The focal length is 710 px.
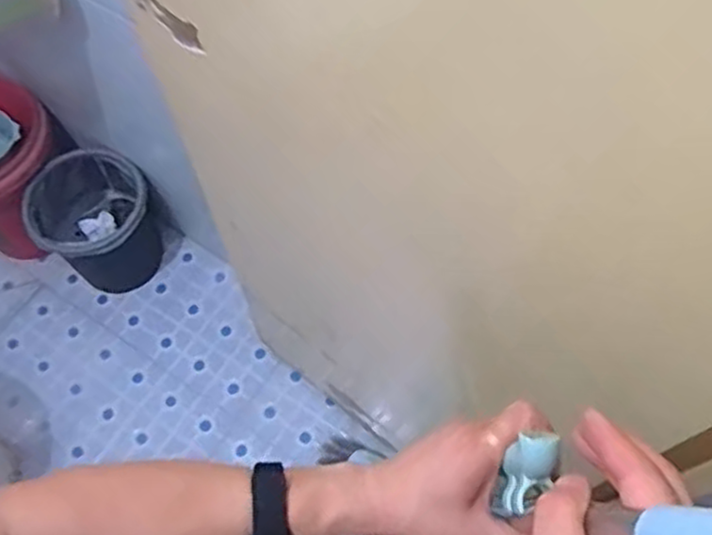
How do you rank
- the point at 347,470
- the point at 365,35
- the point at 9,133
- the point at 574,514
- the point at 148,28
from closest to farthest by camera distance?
the point at 574,514 < the point at 347,470 < the point at 148,28 < the point at 365,35 < the point at 9,133

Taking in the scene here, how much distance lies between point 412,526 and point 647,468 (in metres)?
0.174

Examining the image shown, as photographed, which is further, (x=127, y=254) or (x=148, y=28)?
(x=127, y=254)

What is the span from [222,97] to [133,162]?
0.624 meters

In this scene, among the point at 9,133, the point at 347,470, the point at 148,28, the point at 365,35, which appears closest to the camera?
the point at 347,470

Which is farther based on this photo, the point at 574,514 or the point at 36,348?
the point at 36,348

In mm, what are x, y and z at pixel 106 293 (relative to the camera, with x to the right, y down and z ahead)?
(-516, 54, 1473)

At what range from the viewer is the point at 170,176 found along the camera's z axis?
1.439 m

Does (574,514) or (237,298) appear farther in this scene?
(237,298)

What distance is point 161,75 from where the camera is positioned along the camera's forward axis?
78.6 centimetres

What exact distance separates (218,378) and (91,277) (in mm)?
349

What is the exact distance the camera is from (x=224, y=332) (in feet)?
4.775

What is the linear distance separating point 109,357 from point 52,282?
0.211 m

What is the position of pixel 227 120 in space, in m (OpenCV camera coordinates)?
(-0.157, -0.180, 0.870)

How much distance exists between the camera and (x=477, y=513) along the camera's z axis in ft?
1.490

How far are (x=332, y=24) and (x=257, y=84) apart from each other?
0.379 ft

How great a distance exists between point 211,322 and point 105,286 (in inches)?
9.24

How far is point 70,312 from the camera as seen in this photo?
1.451 meters

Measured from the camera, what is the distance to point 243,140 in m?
0.903

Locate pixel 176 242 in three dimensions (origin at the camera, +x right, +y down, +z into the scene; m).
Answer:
(-0.381, -0.053, 1.510)

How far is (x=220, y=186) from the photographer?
0.952 metres

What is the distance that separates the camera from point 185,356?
1.450 meters

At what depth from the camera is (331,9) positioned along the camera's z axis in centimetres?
79.3
